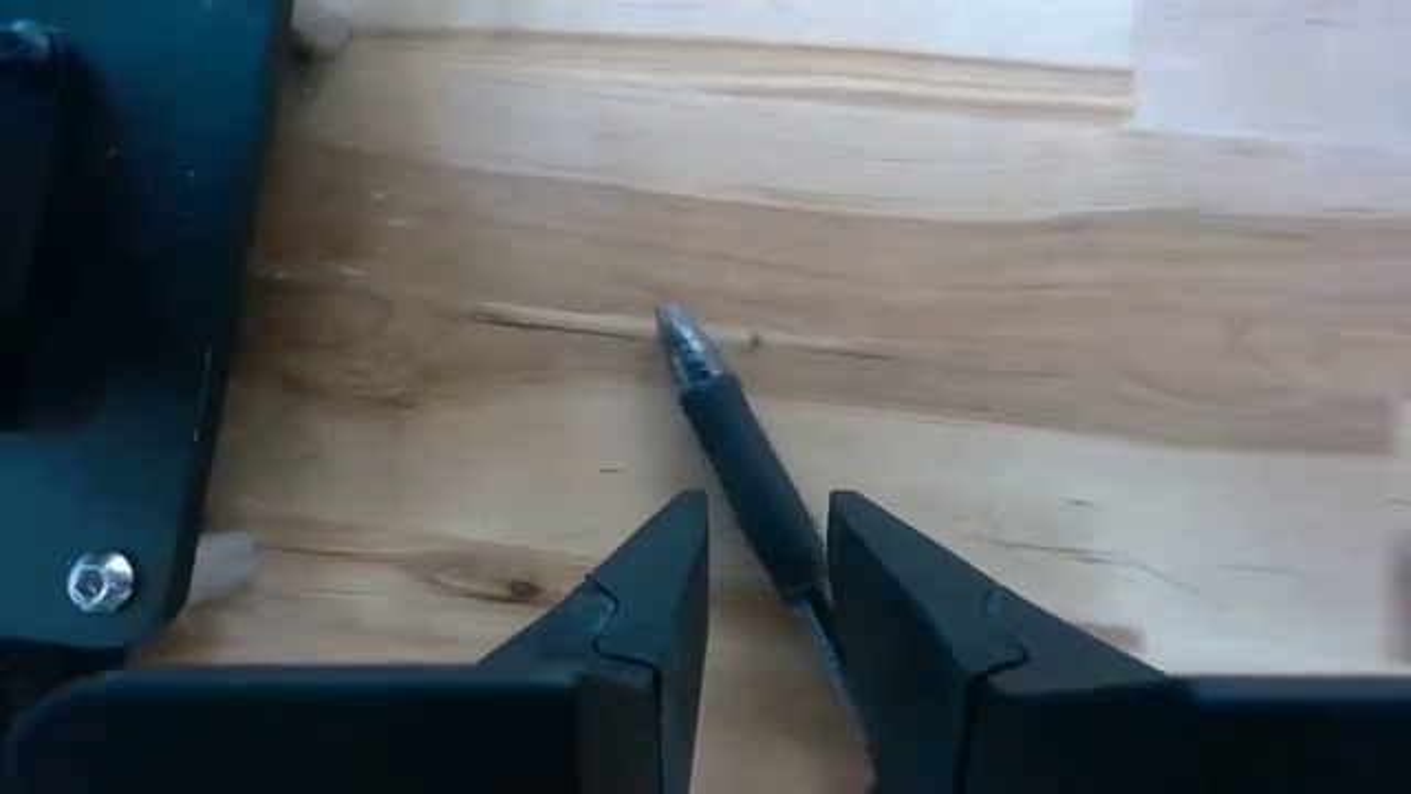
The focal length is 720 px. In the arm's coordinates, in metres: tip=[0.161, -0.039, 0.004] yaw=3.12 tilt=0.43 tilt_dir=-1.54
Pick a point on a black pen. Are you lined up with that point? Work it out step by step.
Black pen: at (746, 451)
Where the gripper would land: (774, 525)
Error right in the picture: about -0.004 m
Error up in the picture: about 0.012 m
Picture right, in the arm's axes = (cos(yaw), sin(yaw)) = (cos(3.12), sin(3.12)) = (-1.000, 0.022)
Picture up, in the arm's axes = (-sin(yaw), cos(yaw)) = (-0.022, -1.000)
Move = error right * picture right + error up * picture up = -0.004 * (-1.000, 0.022) + 0.012 * (-0.022, -1.000) = (0.004, -0.012) m
Goal = tip + move = (0.161, -0.039) + (0.004, -0.012) = (0.165, -0.051) m
Distance to move = sqrt(0.004^2 + (-0.012)^2) = 0.013 m
Lined up (within 0.02 m)? 0.013 < 0.02, so yes
